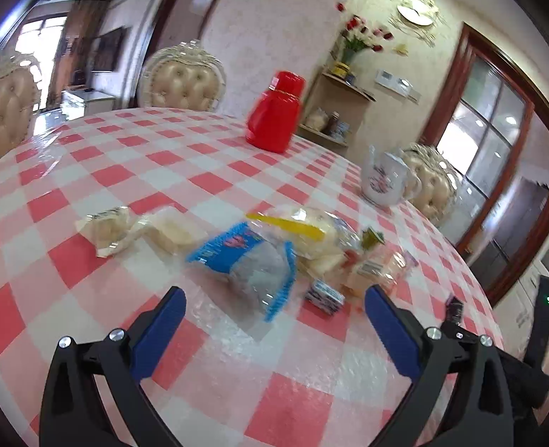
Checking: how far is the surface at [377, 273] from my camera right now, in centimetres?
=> The image puts the surface at [377, 273] at a depth of 21.0 cm.
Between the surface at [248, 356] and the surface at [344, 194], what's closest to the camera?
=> Looking at the surface at [248, 356] and the surface at [344, 194], what sits nearer the lens is the surface at [248, 356].
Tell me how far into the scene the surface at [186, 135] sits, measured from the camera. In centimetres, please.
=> The image puts the surface at [186, 135] at a depth of 47.8 cm.
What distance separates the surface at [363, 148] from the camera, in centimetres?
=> The estimated depth of the surface at [363, 148] from the camera is 135.3 cm.
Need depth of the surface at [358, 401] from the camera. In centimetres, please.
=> The surface at [358, 401] is at a depth of 12.8 cm.
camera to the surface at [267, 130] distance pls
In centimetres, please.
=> The surface at [267, 130] is at a depth of 55.2 cm.
